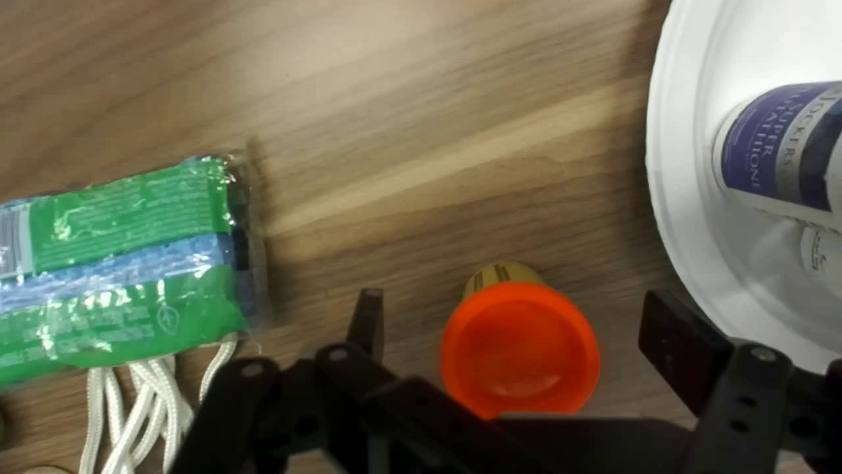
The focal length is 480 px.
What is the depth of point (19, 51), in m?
0.201
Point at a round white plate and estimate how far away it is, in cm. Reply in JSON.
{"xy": [677, 125], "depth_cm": 16.4}
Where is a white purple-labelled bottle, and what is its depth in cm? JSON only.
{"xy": [769, 145], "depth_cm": 15.0}
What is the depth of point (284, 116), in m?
0.197
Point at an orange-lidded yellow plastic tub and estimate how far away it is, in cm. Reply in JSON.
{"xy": [520, 351], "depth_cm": 15.7}
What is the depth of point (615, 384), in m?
0.212
